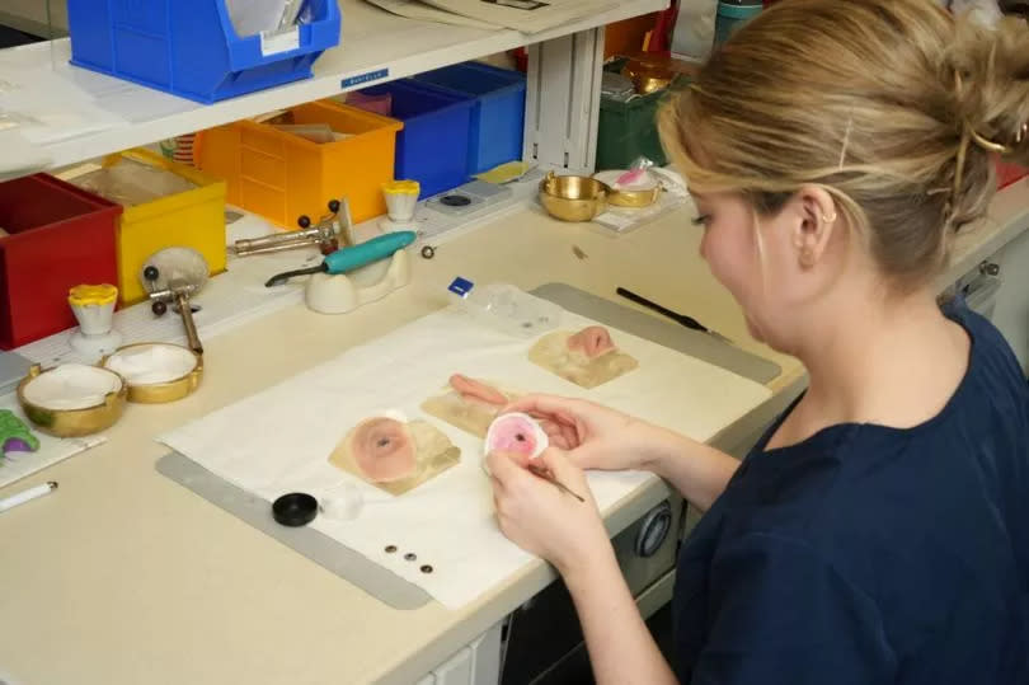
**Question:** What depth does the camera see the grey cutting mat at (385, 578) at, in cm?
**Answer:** 163.1 cm

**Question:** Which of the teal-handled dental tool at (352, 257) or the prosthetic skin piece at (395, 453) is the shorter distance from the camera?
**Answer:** the prosthetic skin piece

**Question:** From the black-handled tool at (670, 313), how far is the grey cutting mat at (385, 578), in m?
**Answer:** 0.588 m

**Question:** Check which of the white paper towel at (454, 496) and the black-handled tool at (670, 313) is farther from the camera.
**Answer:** the black-handled tool

